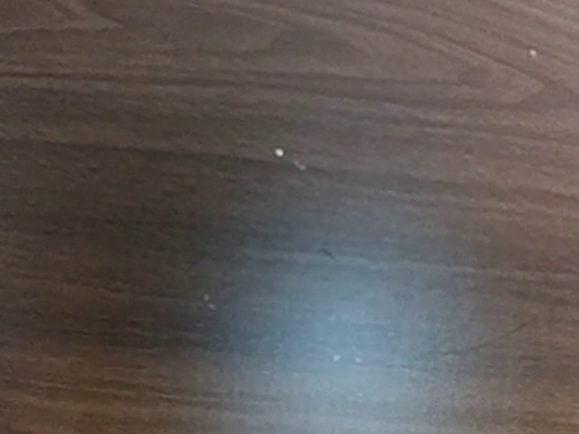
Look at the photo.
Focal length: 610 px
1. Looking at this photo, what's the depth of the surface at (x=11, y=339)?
20.0 centimeters
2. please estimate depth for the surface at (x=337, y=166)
24.2 centimeters
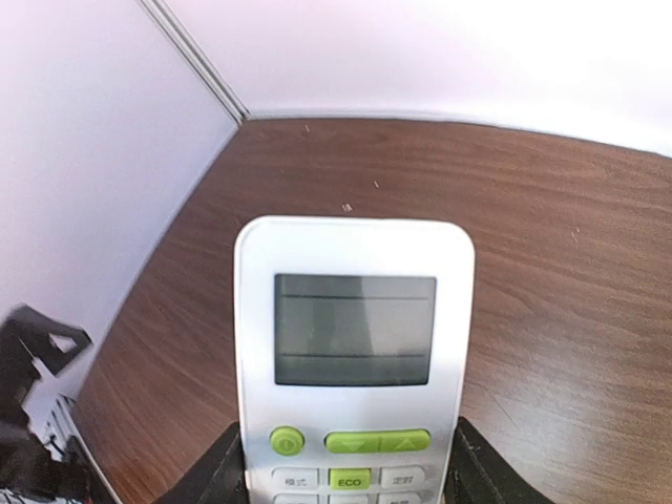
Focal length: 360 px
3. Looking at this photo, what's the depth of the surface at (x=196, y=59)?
61.9 centimeters
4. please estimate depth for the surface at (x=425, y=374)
7.8 centimeters
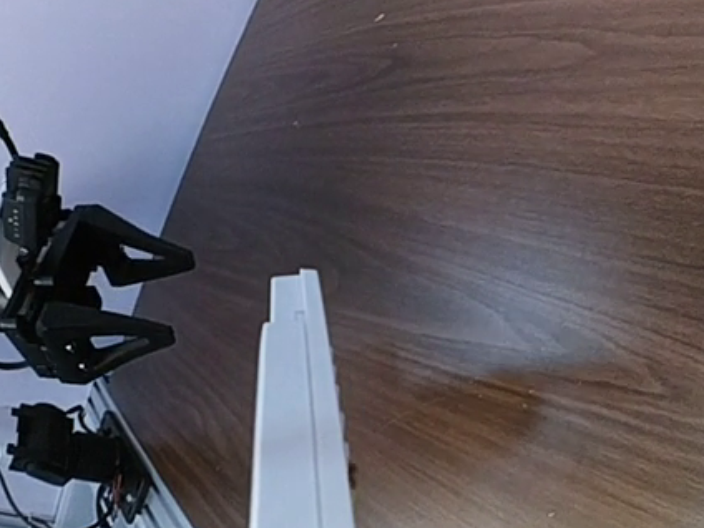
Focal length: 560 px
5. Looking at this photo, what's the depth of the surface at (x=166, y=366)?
62.8 centimeters
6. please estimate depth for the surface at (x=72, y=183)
74.3 centimeters
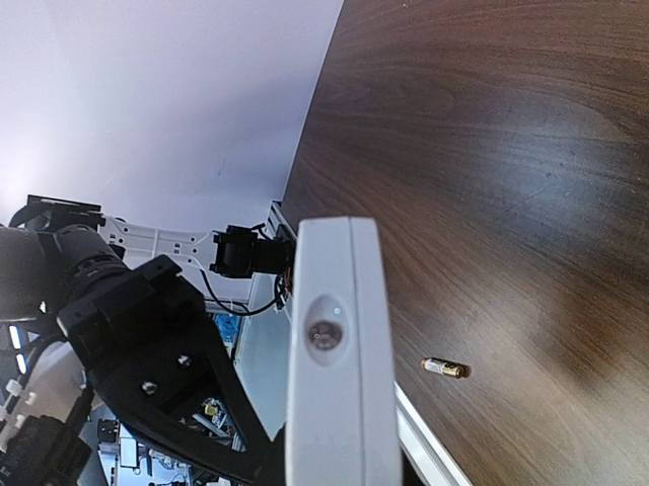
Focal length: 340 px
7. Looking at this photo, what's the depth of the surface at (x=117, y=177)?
64.8 centimeters
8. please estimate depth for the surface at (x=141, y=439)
13.3 centimeters
